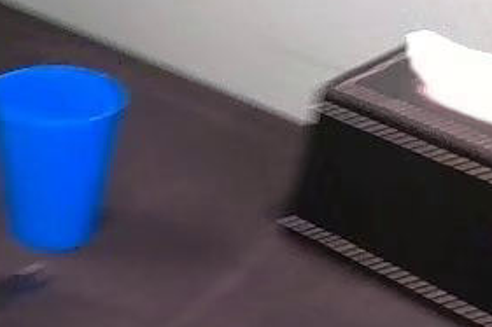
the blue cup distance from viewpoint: 13.5 inches.
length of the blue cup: 3.7 inches.
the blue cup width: 2.3 inches.
